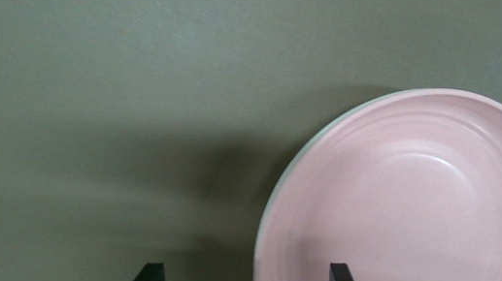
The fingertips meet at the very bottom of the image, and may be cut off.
finger alignment to the pink plate located at (429, 190): Right by 10.9 cm and up by 2.3 cm
